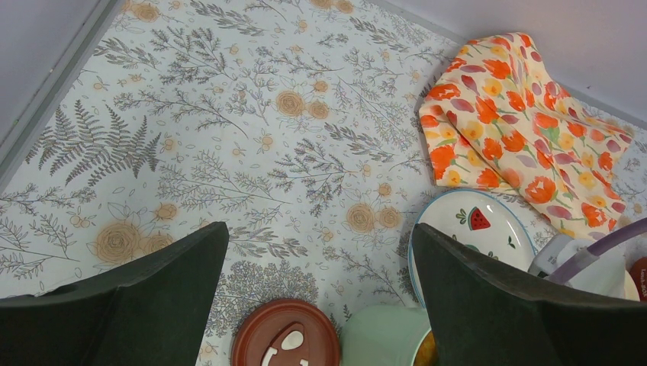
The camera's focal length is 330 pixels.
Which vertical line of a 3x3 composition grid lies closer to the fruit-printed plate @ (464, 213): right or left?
right
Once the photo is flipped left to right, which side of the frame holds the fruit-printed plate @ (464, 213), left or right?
left
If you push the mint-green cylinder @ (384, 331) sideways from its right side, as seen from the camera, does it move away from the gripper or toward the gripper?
toward the gripper
